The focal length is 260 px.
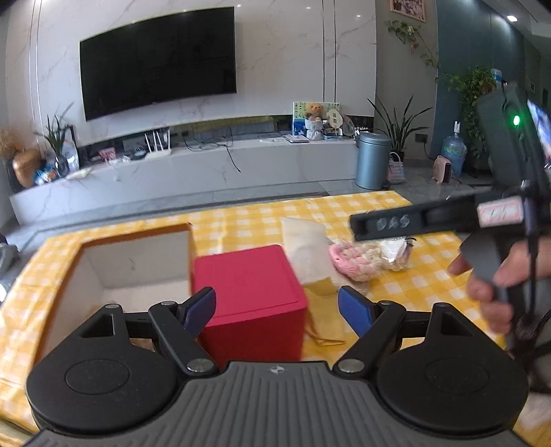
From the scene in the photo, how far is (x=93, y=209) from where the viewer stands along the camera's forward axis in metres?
1.596

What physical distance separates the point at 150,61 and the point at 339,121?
4.763ft

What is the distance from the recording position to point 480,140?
71.53 inches

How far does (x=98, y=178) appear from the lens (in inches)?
58.95

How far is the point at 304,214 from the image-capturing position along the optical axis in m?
0.624

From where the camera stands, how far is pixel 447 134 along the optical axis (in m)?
2.045

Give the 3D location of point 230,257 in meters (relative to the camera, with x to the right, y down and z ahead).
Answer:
(-0.054, 0.034, 0.303)

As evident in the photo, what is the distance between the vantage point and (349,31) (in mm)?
1478

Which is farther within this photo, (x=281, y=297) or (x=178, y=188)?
(x=178, y=188)

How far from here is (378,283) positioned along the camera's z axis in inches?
16.15

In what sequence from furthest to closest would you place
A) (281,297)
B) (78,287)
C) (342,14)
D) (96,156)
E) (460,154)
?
(460,154) → (96,156) → (342,14) → (78,287) → (281,297)

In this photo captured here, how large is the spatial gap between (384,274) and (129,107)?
1.837 m

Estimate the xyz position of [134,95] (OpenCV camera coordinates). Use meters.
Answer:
(-0.977, -0.923, 1.403)

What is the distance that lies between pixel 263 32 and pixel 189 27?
52.1 centimetres

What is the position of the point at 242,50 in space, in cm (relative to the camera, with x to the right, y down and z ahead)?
(-23.0, -125.6, 147.1)

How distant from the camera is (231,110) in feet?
5.575

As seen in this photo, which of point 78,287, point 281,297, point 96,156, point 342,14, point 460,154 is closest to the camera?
point 281,297

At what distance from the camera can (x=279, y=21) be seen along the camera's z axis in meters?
1.386

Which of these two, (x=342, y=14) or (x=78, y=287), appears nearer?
(x=78, y=287)

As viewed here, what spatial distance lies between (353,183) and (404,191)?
1.293ft

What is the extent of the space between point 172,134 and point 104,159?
2.004 ft

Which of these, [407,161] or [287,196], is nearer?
[287,196]

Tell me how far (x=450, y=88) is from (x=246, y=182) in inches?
81.52
